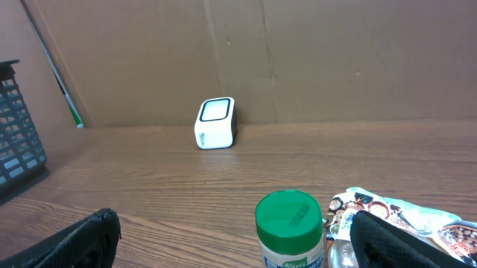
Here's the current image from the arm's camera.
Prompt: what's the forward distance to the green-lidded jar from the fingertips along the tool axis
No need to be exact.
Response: 0.10 metres

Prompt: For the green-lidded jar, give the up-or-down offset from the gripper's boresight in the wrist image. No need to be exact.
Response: down 0.10 metres

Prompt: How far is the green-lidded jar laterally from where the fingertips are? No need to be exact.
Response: right 0.05 metres

